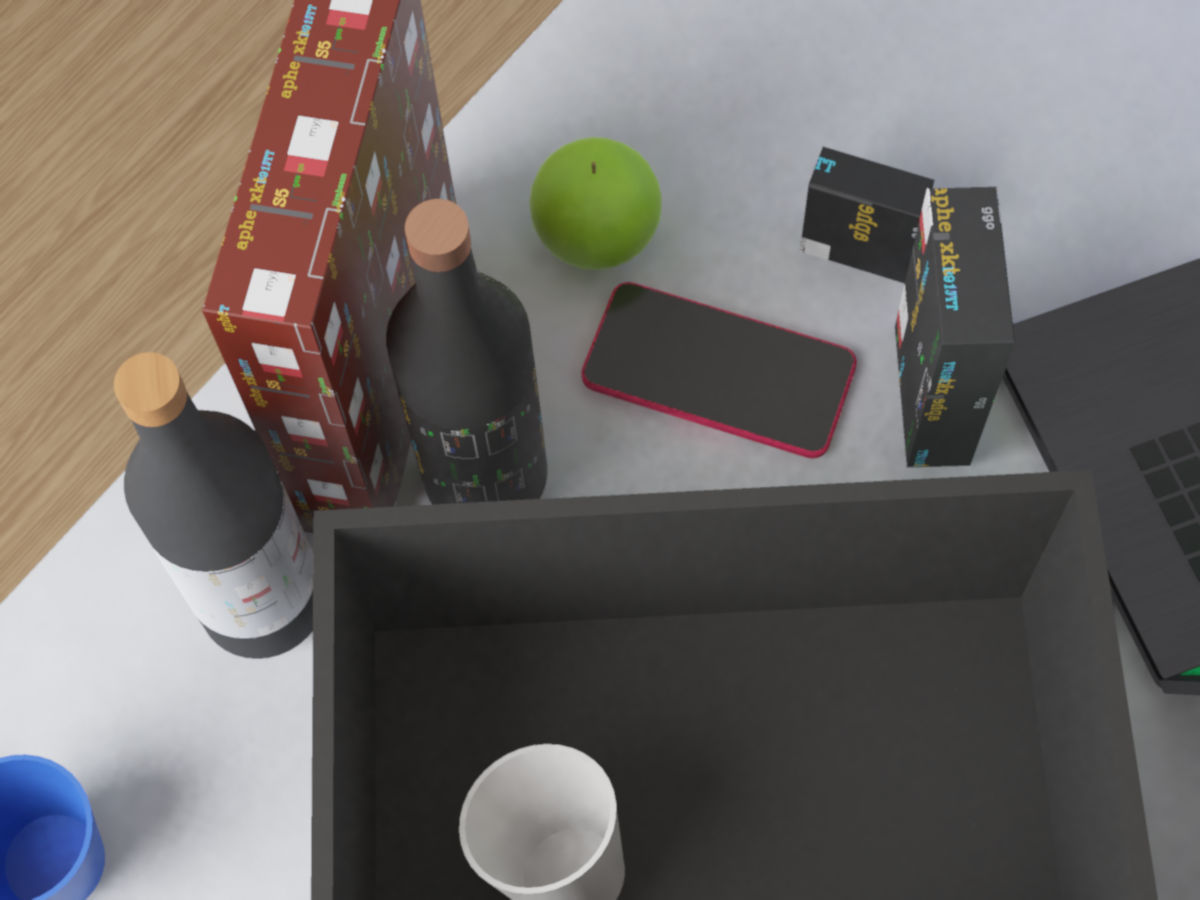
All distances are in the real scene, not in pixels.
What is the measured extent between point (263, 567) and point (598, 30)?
478 millimetres

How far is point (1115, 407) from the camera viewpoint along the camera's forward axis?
4.077ft

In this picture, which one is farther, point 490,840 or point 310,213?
point 490,840

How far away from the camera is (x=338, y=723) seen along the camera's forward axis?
40.62 inches

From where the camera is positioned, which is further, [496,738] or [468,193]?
[468,193]

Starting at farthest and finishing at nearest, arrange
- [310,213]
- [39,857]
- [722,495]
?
[39,857] > [722,495] > [310,213]

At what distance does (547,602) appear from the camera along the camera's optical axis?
1175 millimetres

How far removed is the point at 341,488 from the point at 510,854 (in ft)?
0.73

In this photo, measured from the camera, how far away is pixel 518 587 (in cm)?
114.9

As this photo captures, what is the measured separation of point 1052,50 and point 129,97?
4.250 ft

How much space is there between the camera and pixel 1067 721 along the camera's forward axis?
109.8 centimetres

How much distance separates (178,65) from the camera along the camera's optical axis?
2356mm

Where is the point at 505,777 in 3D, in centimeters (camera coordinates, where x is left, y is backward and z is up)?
(5.0, -109.0, -17.3)

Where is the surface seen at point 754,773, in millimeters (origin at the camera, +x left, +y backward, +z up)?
(-88, -1169, -183)

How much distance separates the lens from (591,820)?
1.12m

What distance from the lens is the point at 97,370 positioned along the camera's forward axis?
2.21 metres

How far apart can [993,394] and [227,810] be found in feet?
1.61

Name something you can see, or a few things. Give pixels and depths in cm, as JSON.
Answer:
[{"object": "box", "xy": [330, 248], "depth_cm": 98.1}]
